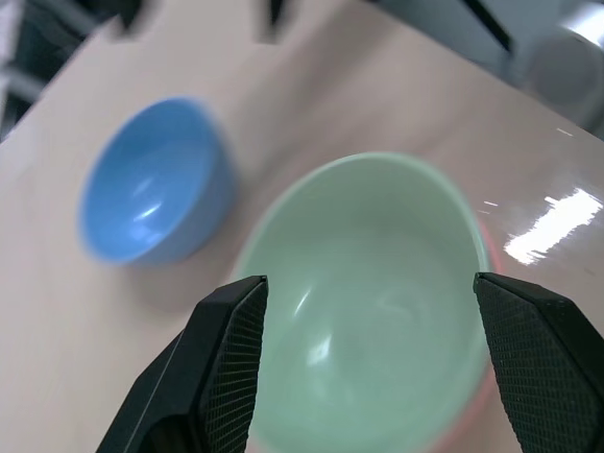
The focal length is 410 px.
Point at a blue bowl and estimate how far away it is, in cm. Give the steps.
Location: (161, 190)
Endpoints: (94, 254), (216, 131)
Span in the image = sqrt((216 - 94)^2 + (254 - 131)^2) = 173 px
Physical span ≈ 13.4 cm
Depth = focal length * physical span / span in the image = 410 * 13.4 / 173 = 31.8 cm
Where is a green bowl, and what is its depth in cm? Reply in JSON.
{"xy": [369, 251], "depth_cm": 23.7}
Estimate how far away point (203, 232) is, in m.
0.308
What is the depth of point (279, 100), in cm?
33.5
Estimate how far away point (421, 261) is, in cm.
22.1
